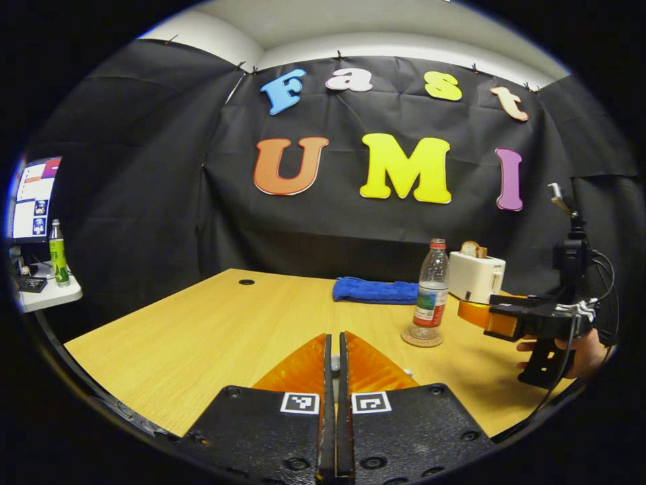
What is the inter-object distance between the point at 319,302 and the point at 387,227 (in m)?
0.393

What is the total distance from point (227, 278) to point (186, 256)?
29.6cm

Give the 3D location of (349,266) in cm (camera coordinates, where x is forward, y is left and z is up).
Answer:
(78.6, -9.8, -10.0)

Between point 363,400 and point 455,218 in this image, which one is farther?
point 455,218

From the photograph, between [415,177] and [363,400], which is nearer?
[363,400]

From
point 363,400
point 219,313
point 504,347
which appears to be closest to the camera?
point 363,400

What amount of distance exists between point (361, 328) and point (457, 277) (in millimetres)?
400

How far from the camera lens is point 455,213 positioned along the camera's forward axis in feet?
2.258

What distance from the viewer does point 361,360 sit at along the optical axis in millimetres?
103

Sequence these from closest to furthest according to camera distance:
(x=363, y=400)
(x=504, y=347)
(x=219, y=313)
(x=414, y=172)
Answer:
(x=363, y=400), (x=504, y=347), (x=219, y=313), (x=414, y=172)

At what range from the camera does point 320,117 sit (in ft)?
2.704

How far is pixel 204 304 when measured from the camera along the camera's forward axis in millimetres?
453

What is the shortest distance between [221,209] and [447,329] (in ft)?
3.163

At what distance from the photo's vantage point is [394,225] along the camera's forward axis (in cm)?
74.3

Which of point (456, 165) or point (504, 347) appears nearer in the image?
point (504, 347)

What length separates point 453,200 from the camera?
691 mm

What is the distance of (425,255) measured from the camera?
0.722 metres

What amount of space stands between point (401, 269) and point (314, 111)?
34.38 inches

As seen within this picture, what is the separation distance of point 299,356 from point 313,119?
3.321 ft

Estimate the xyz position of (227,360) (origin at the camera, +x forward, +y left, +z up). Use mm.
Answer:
(261, 151, -203)

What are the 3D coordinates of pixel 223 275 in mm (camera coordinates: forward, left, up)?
(726, 371, -137)

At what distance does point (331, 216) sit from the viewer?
31.10 inches

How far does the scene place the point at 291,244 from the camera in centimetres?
82.3
